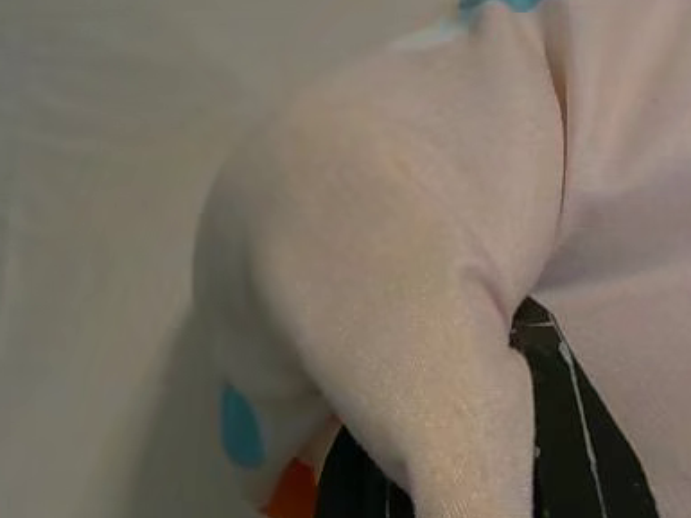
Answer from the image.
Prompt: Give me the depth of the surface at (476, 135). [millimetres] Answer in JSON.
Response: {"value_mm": 103}

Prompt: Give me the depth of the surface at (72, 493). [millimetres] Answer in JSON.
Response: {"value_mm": 482}

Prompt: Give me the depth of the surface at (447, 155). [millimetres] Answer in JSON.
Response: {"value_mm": 96}

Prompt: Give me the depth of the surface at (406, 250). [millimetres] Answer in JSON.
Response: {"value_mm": 79}

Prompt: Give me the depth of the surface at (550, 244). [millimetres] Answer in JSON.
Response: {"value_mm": 105}

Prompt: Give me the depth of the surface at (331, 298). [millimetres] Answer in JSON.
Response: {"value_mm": 78}

